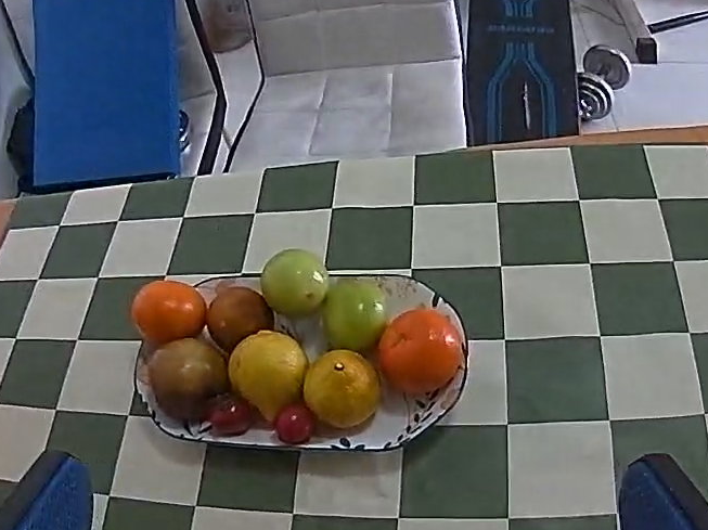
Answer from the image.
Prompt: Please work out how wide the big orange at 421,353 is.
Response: 2.4 inches

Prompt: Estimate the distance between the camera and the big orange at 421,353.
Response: 18.7 inches

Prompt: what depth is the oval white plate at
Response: 19.5 inches

